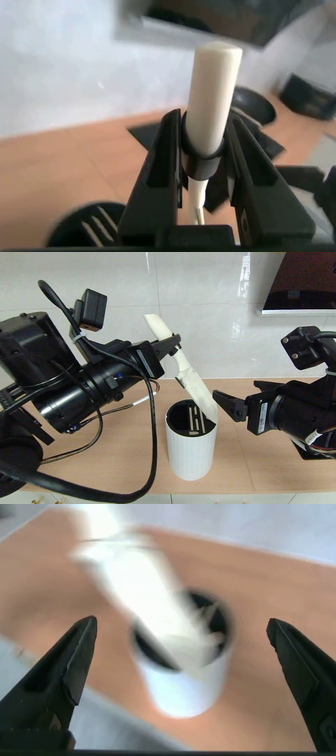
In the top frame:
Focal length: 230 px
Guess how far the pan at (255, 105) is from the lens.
115.1 cm.
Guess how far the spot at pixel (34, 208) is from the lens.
49.7 cm.
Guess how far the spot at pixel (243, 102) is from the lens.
116.5 cm.
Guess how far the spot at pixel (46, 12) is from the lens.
55.0 cm.
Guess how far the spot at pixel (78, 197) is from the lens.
55.4 cm.
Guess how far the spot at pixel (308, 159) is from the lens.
107.1 cm.
